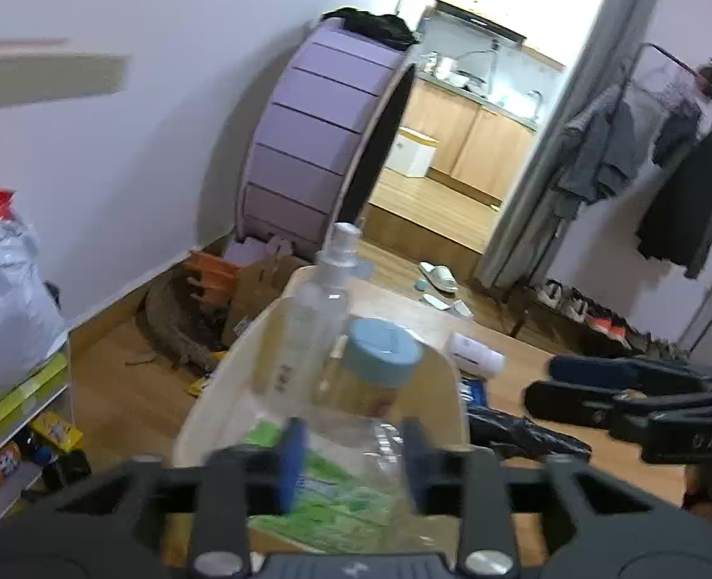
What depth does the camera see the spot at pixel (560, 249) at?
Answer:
2.090m
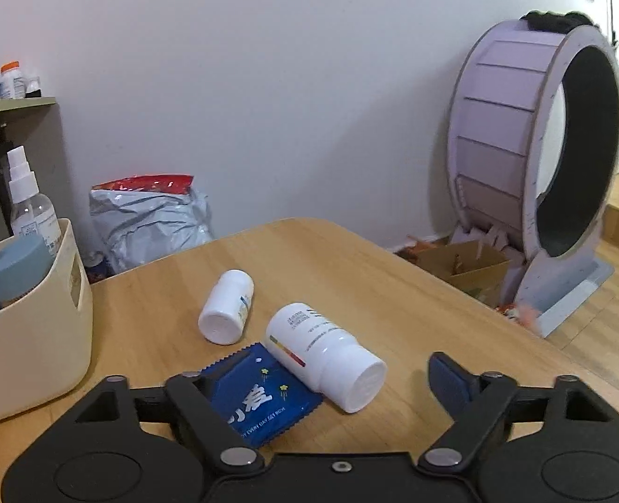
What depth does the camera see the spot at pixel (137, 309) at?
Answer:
0.239m
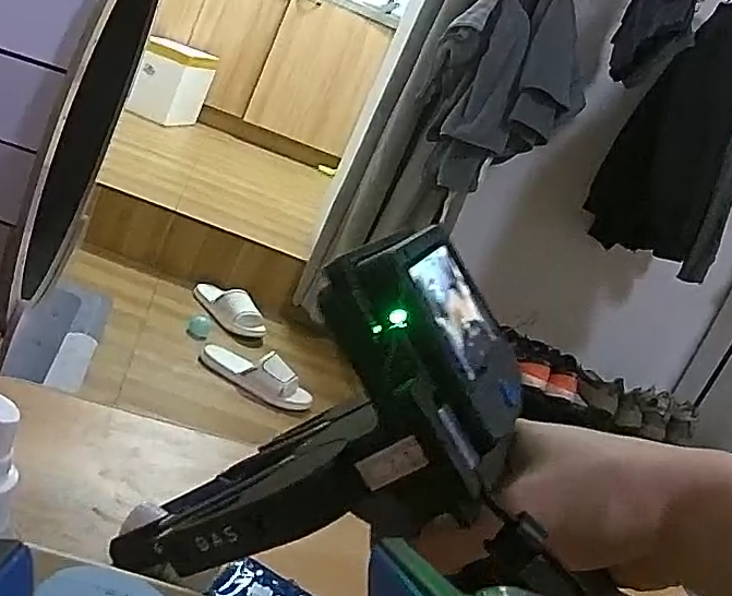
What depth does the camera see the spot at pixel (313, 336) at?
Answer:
2.218m
